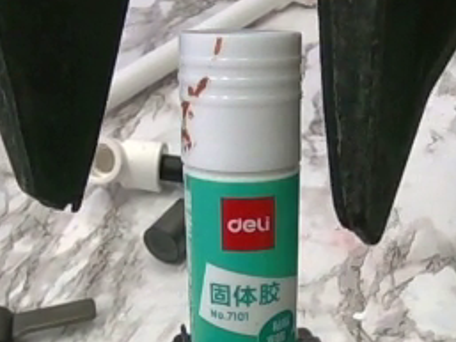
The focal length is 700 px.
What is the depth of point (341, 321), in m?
0.422
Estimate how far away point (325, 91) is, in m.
0.102
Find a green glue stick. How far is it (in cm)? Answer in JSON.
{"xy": [238, 78], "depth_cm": 10.3}
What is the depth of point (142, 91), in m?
0.642
